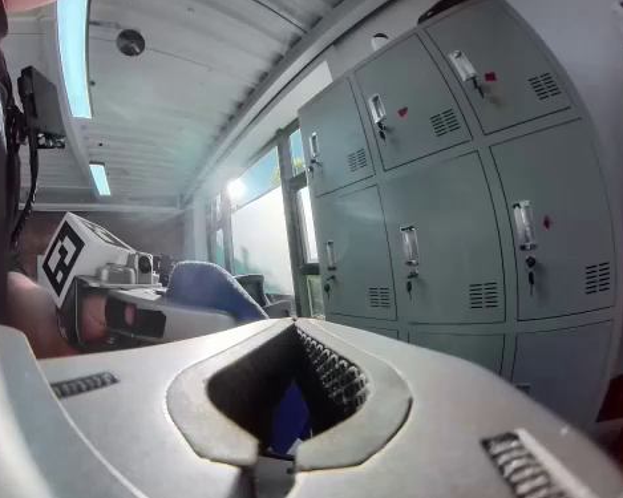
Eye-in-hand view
Input: What is the depth value of the surface at (253, 256)? (Unit: m) Answer in JSON.
Output: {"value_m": 2.59}
Input: What is the depth value of the surface at (219, 284)? (Unit: m) Answer in JSON.
Output: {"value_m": 0.16}
Input: What is the depth value of the surface at (290, 258)? (Unit: m) Answer in JSON.
Output: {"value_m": 1.91}
Input: What is the depth value of the surface at (312, 260)? (Unit: m) Answer in JSON.
Output: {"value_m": 1.82}
Input: What is the depth value of the surface at (419, 68)? (Unit: m) Answer in JSON.
Output: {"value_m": 0.42}
Input: What is the depth value of the surface at (203, 318)? (Unit: m) Answer in JSON.
Output: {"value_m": 0.13}
Input: How far does the camera sit from the surface at (210, 93)? (Unit: m) Answer in JSON.
Output: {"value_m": 1.50}
